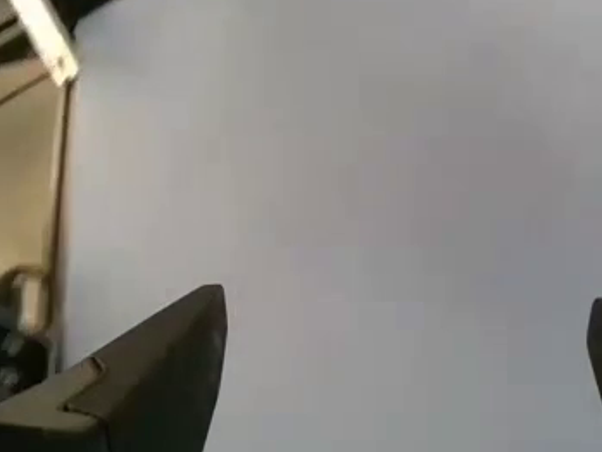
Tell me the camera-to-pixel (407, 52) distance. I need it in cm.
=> 31.6 centimetres
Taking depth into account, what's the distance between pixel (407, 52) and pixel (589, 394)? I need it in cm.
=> 21.6 centimetres
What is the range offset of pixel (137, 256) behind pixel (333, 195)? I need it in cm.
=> 4.1 centimetres
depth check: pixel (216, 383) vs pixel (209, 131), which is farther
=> Pixel (209, 131)
